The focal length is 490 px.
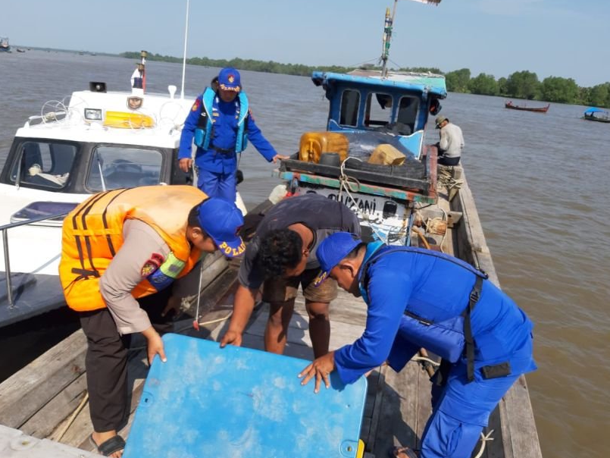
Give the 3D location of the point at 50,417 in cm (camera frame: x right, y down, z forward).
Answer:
(-147, 109, 282)

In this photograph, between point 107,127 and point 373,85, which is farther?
point 373,85

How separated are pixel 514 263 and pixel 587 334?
2.54m

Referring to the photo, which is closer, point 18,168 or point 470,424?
point 470,424

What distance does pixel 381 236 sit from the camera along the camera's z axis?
17.8ft

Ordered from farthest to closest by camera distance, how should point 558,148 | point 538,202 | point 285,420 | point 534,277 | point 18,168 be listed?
1. point 558,148
2. point 538,202
3. point 534,277
4. point 18,168
5. point 285,420

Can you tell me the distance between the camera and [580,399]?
18.5 ft

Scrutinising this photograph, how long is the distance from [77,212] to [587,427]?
214 inches

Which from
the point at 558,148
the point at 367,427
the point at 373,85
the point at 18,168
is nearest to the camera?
the point at 367,427

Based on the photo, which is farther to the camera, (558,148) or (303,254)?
(558,148)

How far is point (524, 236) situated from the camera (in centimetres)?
1088

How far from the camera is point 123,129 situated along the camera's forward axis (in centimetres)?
550

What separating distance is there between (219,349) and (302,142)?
158 inches

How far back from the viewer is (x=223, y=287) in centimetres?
516

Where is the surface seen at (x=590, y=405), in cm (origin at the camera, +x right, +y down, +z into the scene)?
(325, 201, 554)

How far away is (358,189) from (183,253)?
3.12m

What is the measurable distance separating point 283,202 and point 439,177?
813 cm

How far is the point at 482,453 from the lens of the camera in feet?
9.64

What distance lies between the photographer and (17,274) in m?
3.88

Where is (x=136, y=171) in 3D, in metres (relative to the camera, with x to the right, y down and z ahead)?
(-1.81, -0.61, 5.27)

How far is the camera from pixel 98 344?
2554 mm

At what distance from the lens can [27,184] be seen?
5088mm

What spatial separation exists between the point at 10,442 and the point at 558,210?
14.2 metres
